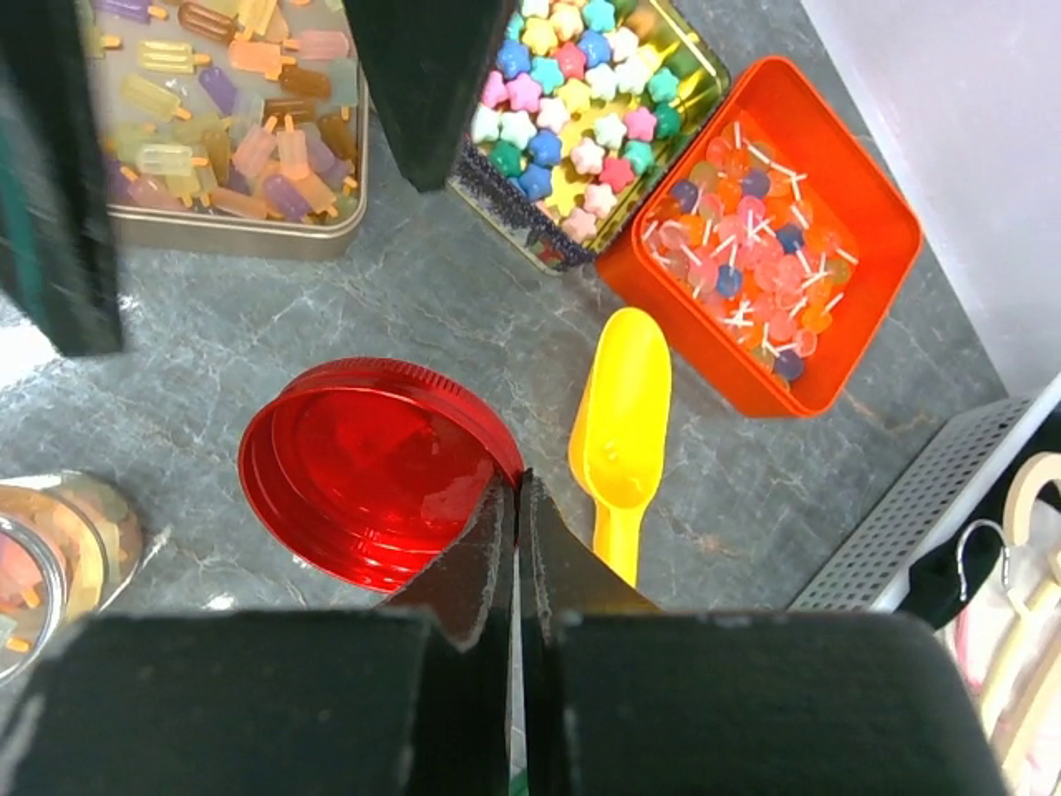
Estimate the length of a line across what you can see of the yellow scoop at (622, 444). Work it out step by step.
Real span ≈ 6.0 cm
Edge pixels: (572, 432), (664, 454)
Span in pixels = √((664 - 572)² + (454 - 432)²) = 95 px
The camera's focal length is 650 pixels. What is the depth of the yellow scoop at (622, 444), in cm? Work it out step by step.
Depth = focal length × real span / span in pixels = 650 × 6.0 / 95 = 41.1 cm
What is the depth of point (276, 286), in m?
0.362
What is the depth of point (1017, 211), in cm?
50.1
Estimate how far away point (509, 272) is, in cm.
41.3
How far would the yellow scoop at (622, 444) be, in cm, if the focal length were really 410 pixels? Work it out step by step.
Depth = focal length × real span / span in pixels = 410 × 6.0 / 95 = 25.9 cm
